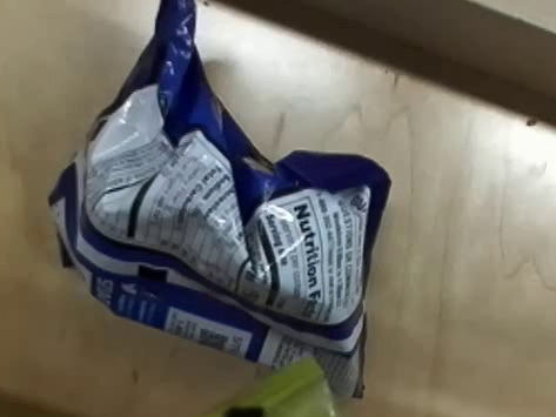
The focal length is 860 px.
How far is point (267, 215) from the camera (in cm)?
24.6
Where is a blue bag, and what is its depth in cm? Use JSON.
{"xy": [216, 237], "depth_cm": 24.5}
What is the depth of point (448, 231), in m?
0.333
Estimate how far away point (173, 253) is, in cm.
27.0
